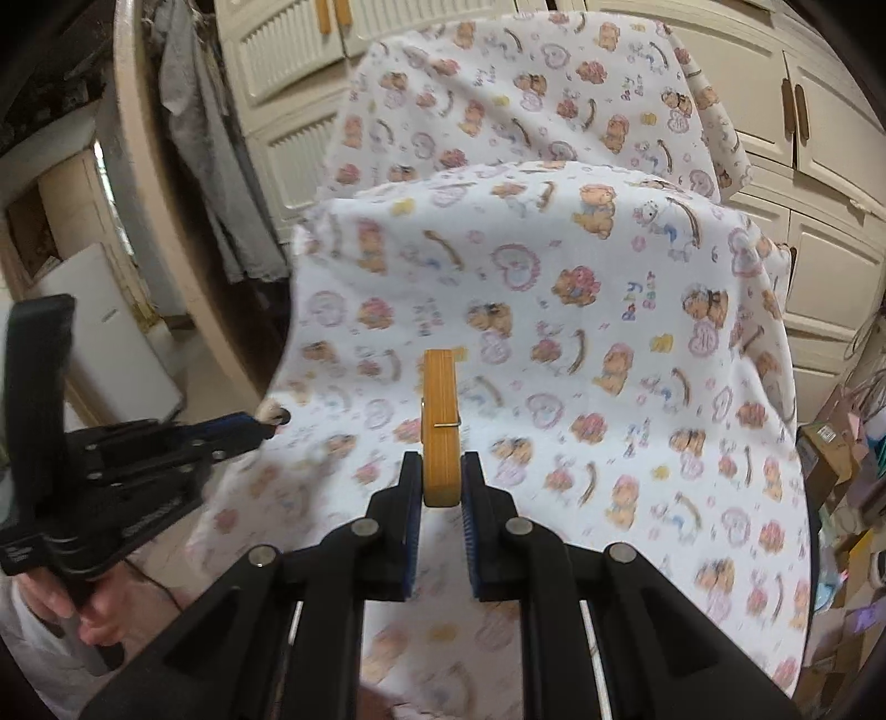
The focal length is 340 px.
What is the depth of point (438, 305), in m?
0.264
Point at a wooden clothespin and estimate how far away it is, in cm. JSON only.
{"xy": [441, 421], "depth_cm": 12.6}
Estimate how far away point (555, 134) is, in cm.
28.6
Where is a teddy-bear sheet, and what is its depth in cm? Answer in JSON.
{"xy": [554, 343], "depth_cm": 24.7}
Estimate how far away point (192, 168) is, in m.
0.431
